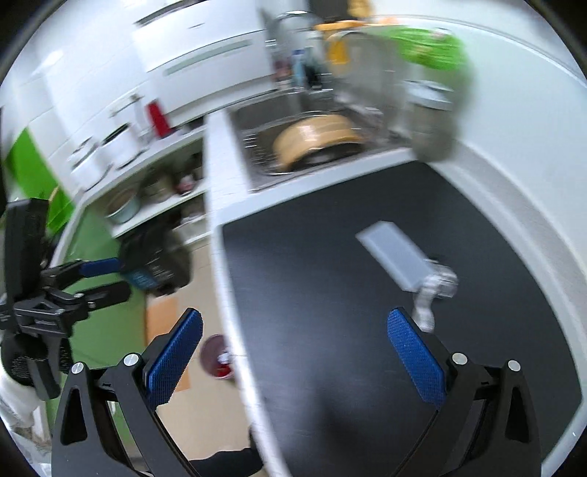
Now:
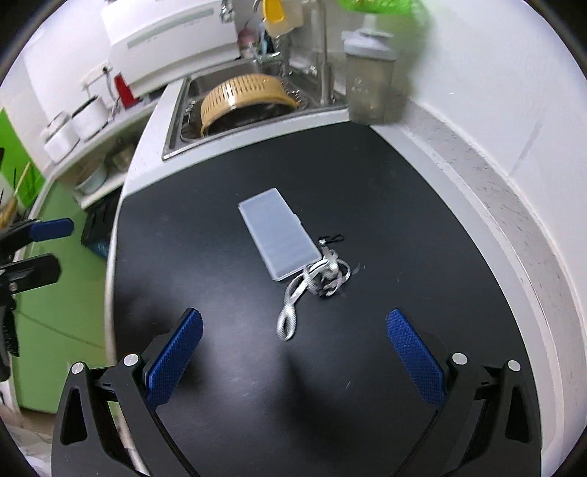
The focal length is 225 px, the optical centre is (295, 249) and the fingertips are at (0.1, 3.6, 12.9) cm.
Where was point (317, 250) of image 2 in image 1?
[429, 267]
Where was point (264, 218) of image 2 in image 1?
[386, 245]
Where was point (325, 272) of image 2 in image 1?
[441, 282]
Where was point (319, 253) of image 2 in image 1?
[432, 270]
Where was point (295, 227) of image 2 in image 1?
[411, 251]
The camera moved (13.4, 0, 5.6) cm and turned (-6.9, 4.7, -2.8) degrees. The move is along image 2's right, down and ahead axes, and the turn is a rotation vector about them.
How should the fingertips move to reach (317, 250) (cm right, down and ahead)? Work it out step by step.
Match in image 1: (429, 267)
Lens distortion: too large to triangulate
Depth by eye ≈ 21.3 cm
Right of the camera = (x - centre x) * depth / focal length = (317 - 295) * 21.3 / 225 = 2.1 cm
Down from the camera = (y - centre y) * depth / focal length = (250 - 249) * 21.3 / 225 = 0.1 cm
Offset = (right, down, depth) - fingertips = (2.1, 0.1, 21.3) - (0.1, 3.6, 12.9) = (2.0, -3.5, 8.4) cm
Between the fingers? no
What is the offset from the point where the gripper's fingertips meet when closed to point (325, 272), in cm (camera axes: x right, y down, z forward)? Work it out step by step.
Match in image 1: (441, 282)
Lens distortion: too large to triangulate
Depth by eye ≈ 19.7 cm
Right of the camera = (x - centre x) * depth / focal length = (325 - 295) * 19.7 / 225 = 2.6 cm
Down from the camera = (y - centre y) * depth / focal length = (272 - 249) * 19.7 / 225 = 2.0 cm
Offset = (right, down, depth) - fingertips = (2.6, 2.0, 19.7) - (0.1, 3.6, 12.9) = (2.5, -1.6, 6.8) cm
Between the fingers? no
